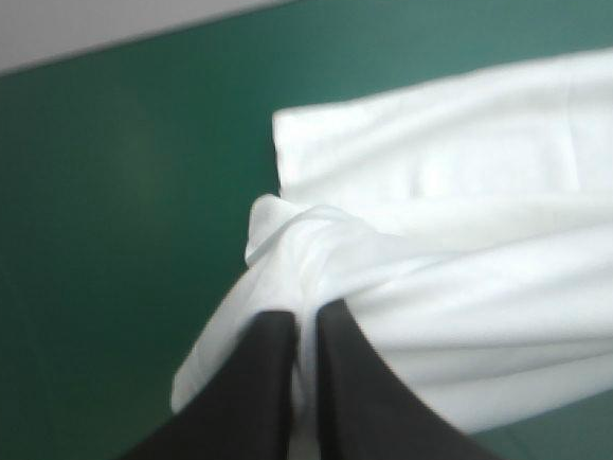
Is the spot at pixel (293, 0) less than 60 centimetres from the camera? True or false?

True

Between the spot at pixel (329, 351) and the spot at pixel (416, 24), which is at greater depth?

spot at pixel (416, 24)

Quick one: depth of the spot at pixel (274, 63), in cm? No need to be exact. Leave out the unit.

34

